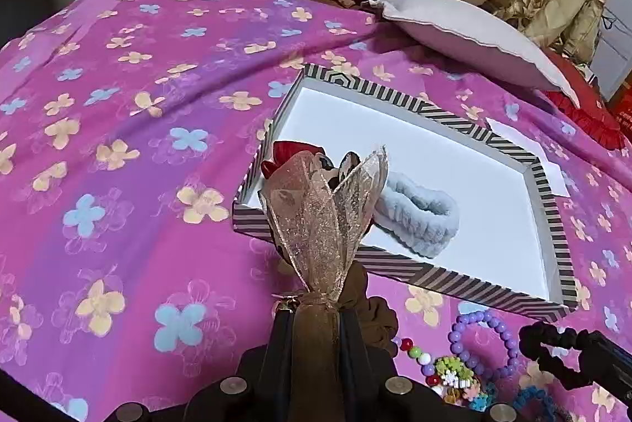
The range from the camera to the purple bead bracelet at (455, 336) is 0.252 m.
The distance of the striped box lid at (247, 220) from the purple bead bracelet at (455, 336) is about 0.188 m.
